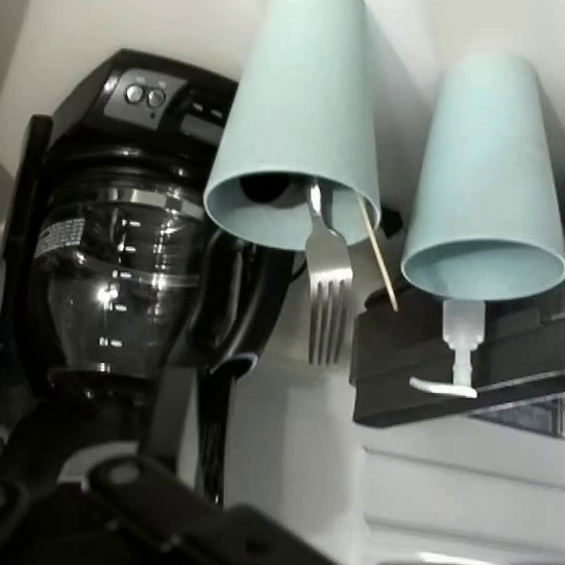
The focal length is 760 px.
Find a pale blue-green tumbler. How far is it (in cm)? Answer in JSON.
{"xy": [484, 254], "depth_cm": 43.6}
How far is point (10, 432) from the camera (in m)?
0.48
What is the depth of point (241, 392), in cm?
73.4
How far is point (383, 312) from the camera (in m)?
0.67
